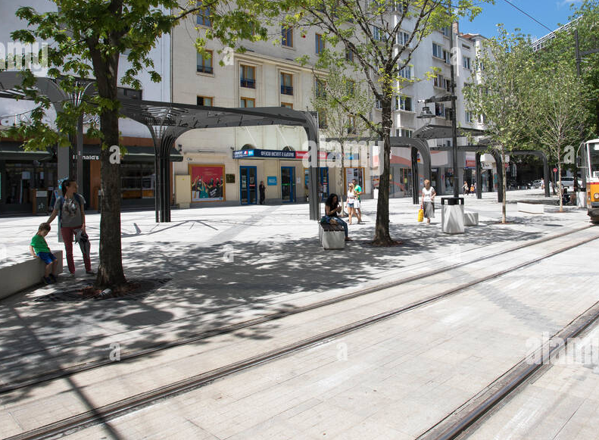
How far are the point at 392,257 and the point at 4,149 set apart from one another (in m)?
22.6

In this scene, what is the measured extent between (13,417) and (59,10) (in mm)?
6617

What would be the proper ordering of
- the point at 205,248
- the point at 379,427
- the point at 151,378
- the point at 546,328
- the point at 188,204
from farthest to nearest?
the point at 188,204 > the point at 205,248 > the point at 546,328 > the point at 151,378 > the point at 379,427

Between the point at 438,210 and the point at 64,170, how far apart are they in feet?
62.6

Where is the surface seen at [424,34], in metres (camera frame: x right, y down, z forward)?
(3.56, -5.27, 12.97)

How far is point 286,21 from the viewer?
12182 mm

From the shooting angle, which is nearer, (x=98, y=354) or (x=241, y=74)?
(x=98, y=354)

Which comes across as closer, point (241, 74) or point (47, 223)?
point (47, 223)

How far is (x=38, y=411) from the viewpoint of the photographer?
4.08 meters

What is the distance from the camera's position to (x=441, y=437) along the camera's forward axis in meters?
3.26

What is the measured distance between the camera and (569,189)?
29813mm

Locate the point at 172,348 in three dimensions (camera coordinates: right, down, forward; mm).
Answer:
(-1380, 1408, 5530)

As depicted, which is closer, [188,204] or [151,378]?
[151,378]

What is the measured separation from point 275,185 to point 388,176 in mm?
25229

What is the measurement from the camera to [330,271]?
31.8 ft

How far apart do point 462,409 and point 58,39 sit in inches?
310

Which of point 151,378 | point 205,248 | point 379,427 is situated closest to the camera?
point 379,427

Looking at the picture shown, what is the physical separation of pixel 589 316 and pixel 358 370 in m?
3.34

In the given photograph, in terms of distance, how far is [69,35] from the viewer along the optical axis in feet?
28.6

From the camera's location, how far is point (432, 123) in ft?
168

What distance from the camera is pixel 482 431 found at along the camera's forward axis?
133 inches

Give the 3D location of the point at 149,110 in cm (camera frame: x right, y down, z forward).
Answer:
(-549, -408, 1806)

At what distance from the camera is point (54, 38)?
7861 mm
